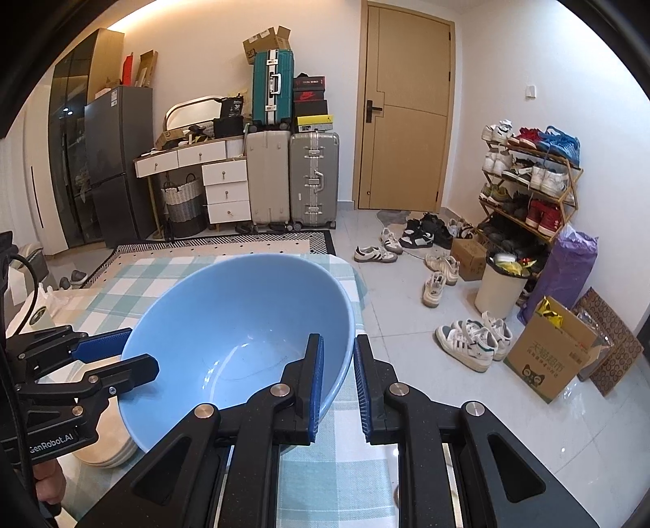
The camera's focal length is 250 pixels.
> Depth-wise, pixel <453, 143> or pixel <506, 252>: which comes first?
Pixel <506, 252> is closer.
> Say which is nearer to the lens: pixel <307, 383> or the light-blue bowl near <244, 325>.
Pixel <307, 383> is in front.
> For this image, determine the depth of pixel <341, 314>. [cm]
I'd estimate 15.7 cm.
